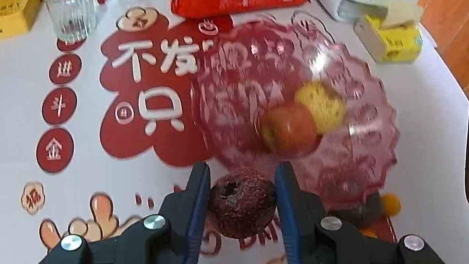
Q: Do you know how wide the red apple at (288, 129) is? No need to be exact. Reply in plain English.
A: The red apple at (288, 129): about 7 centimeters.
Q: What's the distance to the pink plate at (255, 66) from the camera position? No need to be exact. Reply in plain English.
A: Estimated at 40 centimeters.
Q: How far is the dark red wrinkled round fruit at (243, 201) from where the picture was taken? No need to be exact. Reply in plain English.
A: 10 centimeters from the camera.
